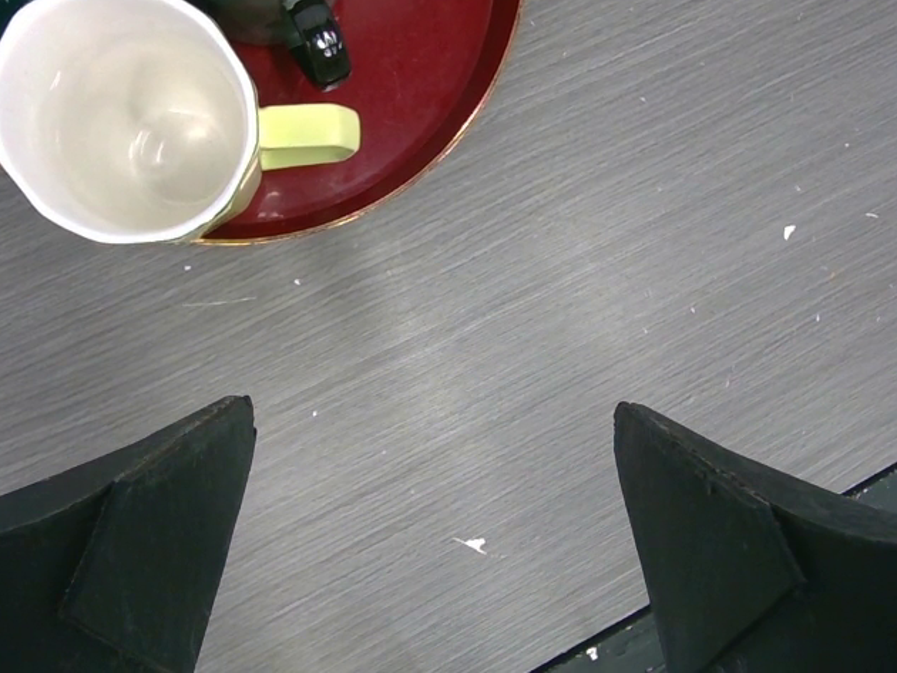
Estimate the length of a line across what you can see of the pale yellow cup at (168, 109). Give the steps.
Actual size ≈ 8.0 cm
Opposite edges: (86, 236), (218, 32)
Size in the image = √((218 − 86)² + (236 − 32)²) = 243 px
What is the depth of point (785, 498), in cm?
8.5
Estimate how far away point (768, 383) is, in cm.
40.5
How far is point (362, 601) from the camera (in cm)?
36.4
